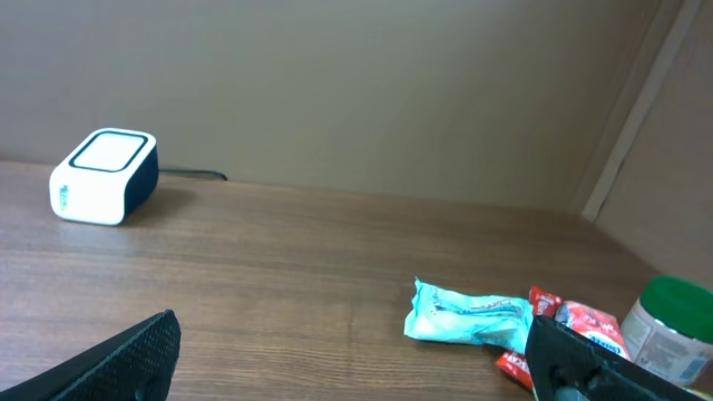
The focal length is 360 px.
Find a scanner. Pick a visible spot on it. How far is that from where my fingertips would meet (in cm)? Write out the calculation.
Where the fingertips would meet: at (352, 331), depth ≈ 9.5 cm
Scanner: at (104, 176), depth ≈ 43.3 cm
Forward = object depth − fingertip depth = 43.3 − 9.5 = 33.8 cm
Right of the fingertips ≈ -30.1 cm
Down from the fingertips ≈ -6.2 cm
Straight-line distance = √(forward² + right² + down²) = √(33.8² + (-30.1)² + (-6.2)²) = 45.7 cm
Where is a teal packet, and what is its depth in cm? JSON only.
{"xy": [474, 315], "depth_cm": 34.3}
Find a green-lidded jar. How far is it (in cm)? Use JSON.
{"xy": [668, 326], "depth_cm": 32.7}
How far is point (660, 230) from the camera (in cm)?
56.6
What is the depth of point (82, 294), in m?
0.340
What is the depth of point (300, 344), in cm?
32.3
